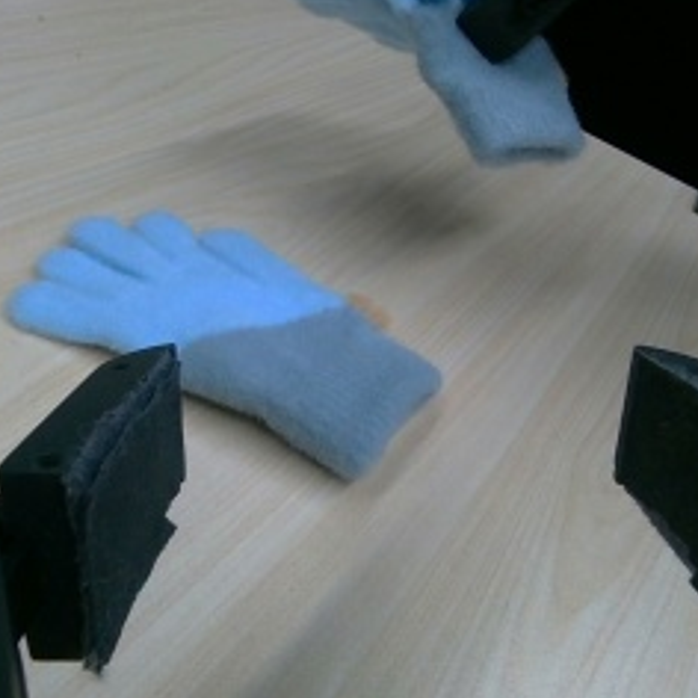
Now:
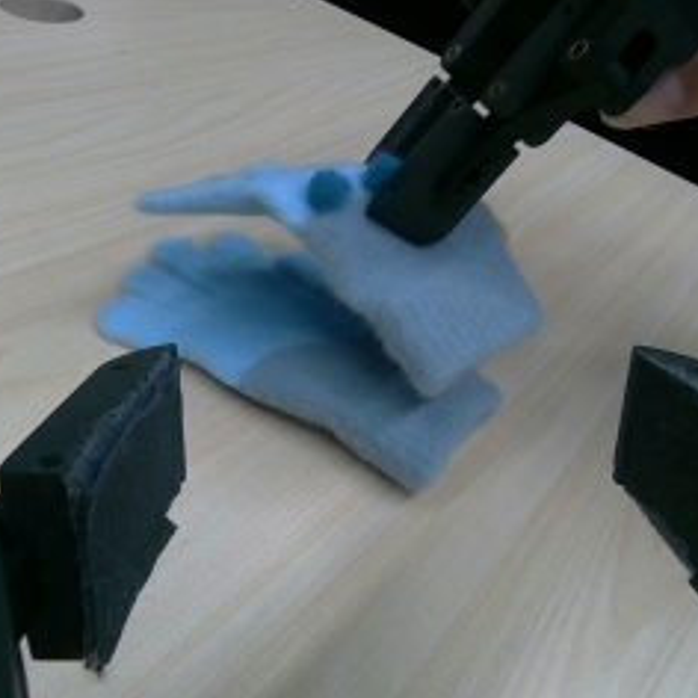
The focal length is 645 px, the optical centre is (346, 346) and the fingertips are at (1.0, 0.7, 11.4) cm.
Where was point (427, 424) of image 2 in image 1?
[363, 409]
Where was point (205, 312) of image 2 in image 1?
[130, 297]
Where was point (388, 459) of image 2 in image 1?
[323, 448]
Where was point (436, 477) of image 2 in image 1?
[373, 464]
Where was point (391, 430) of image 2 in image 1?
[326, 417]
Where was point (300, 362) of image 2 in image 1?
[230, 348]
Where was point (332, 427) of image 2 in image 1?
[263, 415]
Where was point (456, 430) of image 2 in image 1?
[394, 414]
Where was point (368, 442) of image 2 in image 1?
[301, 430]
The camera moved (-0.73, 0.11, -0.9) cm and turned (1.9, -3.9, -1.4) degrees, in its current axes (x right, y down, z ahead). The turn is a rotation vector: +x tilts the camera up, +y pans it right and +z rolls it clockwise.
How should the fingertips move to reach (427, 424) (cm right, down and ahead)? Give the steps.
Same point in image 1: (363, 409)
Lens distortion: small
Corrected for the turn = (363, 409) rotated by (-1.9, 3.9, 1.4) degrees = (405, 432)
Parallax in x = 405 - 427 = -22 px
Pixels from centre = 405 - 346 = 59 px
Depth = (focal length × move right - pixels from centre × move ahead) / parallax = (645 × (-0.73) - 59 × (-0.9)) / (-22) = (-470.85 - (-53.1)) / (-22) = -417.75 / (-22) = 19.0 cm
Right of the camera = (x - centre x) × depth / focal length = (427 - 346) × 19.0 / 645 = 2.4 cm
Down from the camera = (y - centre y) × depth / focal length = (424 - 346) × 19.0 / 645 = 2.3 cm
Offset = (right, down, depth) - fingertips = (2.4, 2.3, 19.0) - (1.0, 0.7, 11.4) = (1.4, 1.6, 7.6) cm
Would the fingertips close on that exact spot? no
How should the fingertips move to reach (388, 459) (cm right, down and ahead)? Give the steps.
Same point in image 1: (323, 448)
Lens distortion: small
Corrected for the turn = (323, 448) rotated by (-1.9, 3.9, 1.4) degrees = (364, 470)
Parallax in x = 364 - 388 = -24 px
Pixels from centre = 364 - 346 = 18 px
Depth = (focal length × move right - pixels from centre × move ahead) / parallax = (645 × (-0.73) - 18 × (-0.9)) / (-24) = (-470.85 - (-16.2)) / (-24) = -454.65 / (-24) = 18.9 cm
Right of the camera = (x - centre x) × depth / focal length = (388 - 346) × 18.9 / 645 = 1.2 cm
Down from the camera = (y - centre y) × depth / focal length = (459 - 346) × 18.9 / 645 = 3.3 cm
Offset = (right, down, depth) - fingertips = (1.2, 3.3, 18.9) - (1.0, 0.7, 11.4) = (0.2, 2.6, 7.5) cm
Would the fingertips close on that exact spot? no
